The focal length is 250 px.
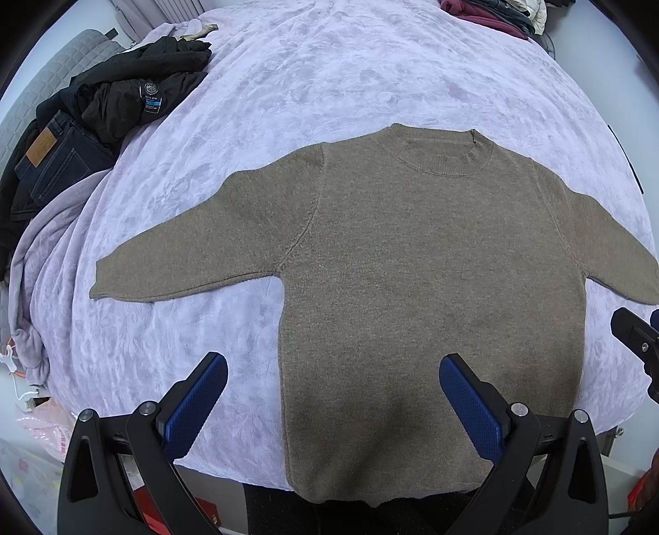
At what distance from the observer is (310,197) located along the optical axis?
31.0cm

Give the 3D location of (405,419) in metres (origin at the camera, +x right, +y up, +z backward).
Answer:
(0.079, -0.147, -0.236)

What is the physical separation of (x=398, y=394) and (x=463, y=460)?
0.410 ft

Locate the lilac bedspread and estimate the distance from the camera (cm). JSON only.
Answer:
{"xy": [309, 82], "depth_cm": 36.0}

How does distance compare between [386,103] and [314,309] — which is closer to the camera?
[314,309]

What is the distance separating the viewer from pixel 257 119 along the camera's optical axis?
357mm

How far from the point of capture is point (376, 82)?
343mm

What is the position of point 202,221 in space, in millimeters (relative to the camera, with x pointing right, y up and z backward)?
(-188, 89, -333)

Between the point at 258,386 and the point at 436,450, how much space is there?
219 millimetres

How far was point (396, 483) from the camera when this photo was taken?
22.8 centimetres

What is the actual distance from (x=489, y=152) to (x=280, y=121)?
12.96 inches

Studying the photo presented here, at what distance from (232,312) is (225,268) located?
5.8 centimetres

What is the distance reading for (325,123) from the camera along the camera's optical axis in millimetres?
340

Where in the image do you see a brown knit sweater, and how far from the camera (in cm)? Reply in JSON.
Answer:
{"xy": [412, 268], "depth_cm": 27.1}

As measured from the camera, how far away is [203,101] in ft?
1.312

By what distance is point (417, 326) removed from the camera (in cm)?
25.5

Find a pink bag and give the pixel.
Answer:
(45, 428)

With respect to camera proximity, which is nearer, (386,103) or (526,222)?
(526,222)

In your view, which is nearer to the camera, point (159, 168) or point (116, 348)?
point (116, 348)

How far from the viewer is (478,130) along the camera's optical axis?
30.2cm
